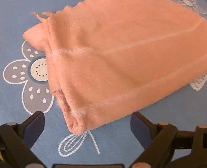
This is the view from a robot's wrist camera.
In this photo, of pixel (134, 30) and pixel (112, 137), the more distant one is pixel (134, 30).
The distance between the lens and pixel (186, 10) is 466 mm.
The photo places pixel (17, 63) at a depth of 269 mm.
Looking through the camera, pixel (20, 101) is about 238 mm away.
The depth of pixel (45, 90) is 259 mm.
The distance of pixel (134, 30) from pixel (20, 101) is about 252 mm.
